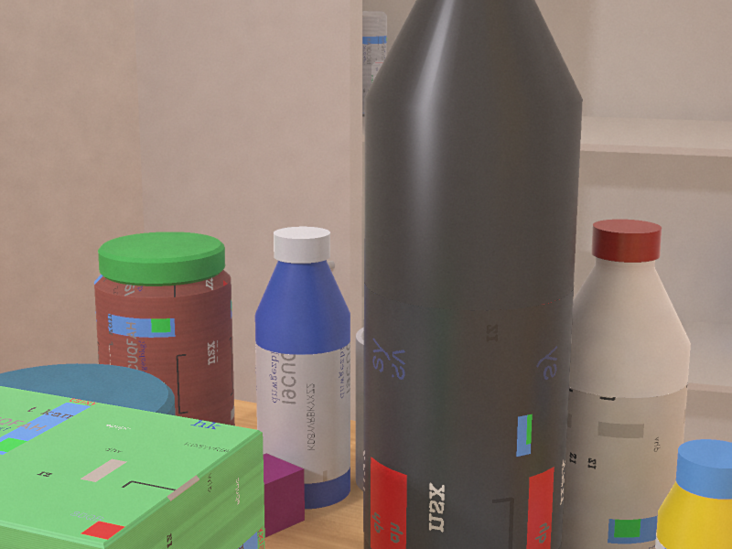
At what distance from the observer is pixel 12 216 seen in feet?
9.377

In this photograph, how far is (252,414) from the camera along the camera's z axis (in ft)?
2.556

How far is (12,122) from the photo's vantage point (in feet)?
9.218

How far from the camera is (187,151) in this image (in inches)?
53.96

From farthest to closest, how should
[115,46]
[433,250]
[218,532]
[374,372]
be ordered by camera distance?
[115,46], [374,372], [433,250], [218,532]

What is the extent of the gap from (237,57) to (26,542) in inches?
41.44

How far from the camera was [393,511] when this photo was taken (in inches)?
19.59

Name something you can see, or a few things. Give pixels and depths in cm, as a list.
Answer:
- bottle [623,393]: 51.8 cm

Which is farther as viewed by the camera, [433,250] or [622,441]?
[622,441]

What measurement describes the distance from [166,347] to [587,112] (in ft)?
3.488

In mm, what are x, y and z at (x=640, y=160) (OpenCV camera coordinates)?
(362, -151, 1578)

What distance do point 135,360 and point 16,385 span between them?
0.219 meters

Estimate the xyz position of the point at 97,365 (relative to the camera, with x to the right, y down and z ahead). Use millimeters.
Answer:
(-97, 33, 433)

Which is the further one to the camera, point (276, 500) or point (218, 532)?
point (276, 500)

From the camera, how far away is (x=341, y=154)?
112.2 centimetres

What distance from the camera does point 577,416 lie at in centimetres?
53.0

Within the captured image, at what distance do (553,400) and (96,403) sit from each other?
0.772 feet

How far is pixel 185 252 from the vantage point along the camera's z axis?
0.635m
